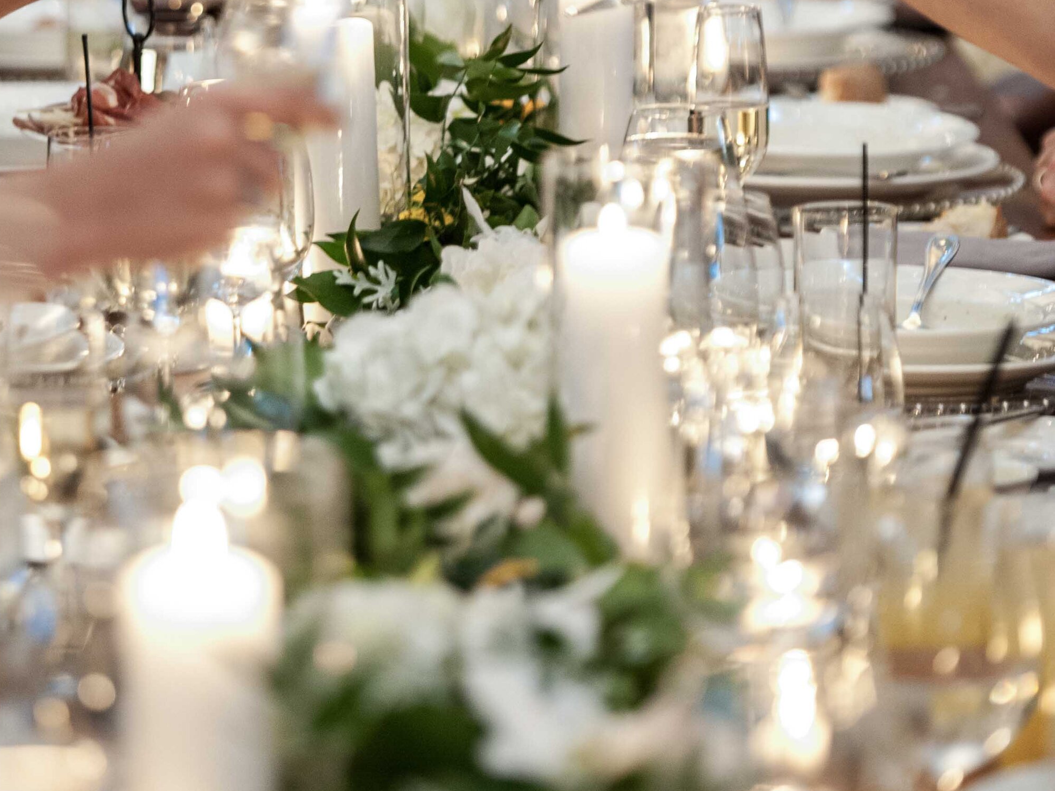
The picture puts the white dinner plate at (885, 185) at a depth of 7.1 ft.
The white pillar candle at (619, 377) has a depth from the camera of 4.9 ft.
The distance between the lens and pixel (469, 141) is 6.2 ft.
In this image, the depth of pixel (810, 524) is roughly 4.7 ft.
As the crow flies, the white dinner plate at (885, 185) to the white pillar candle at (619, 377) is 2.3 ft.
